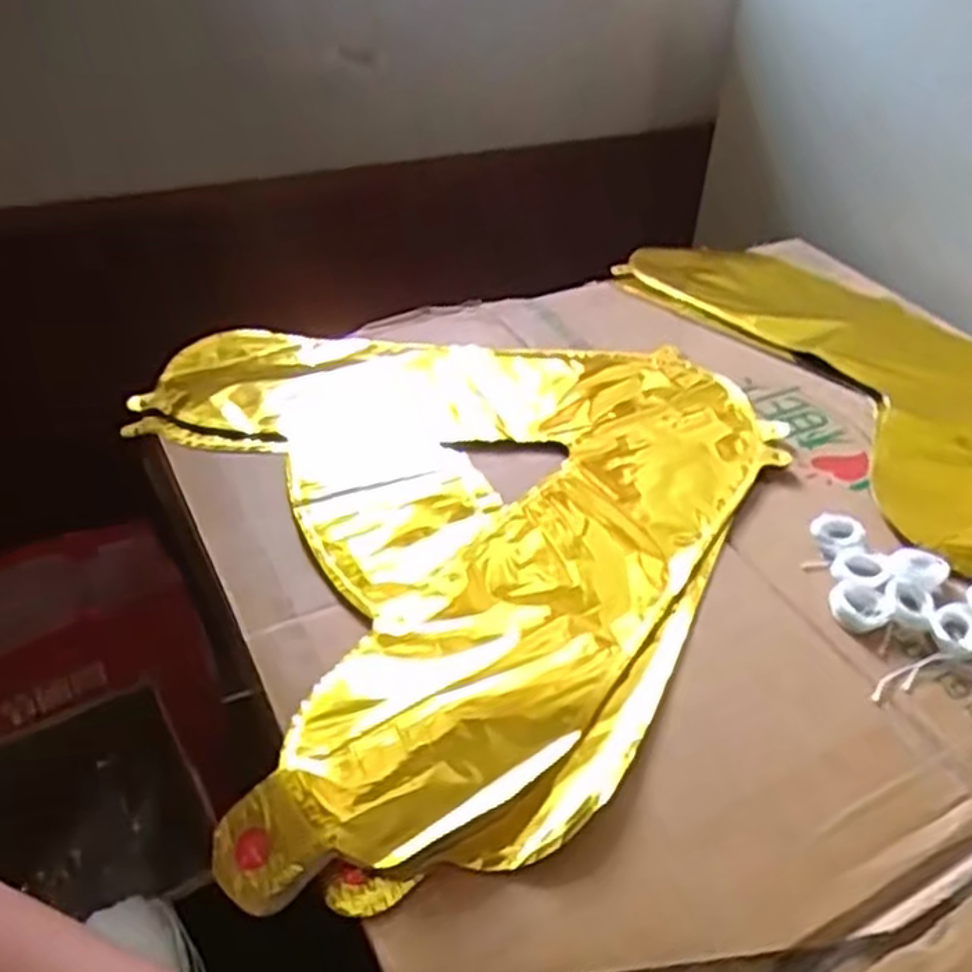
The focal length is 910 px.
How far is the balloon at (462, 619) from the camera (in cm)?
50.7
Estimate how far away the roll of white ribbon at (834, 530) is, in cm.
49.0
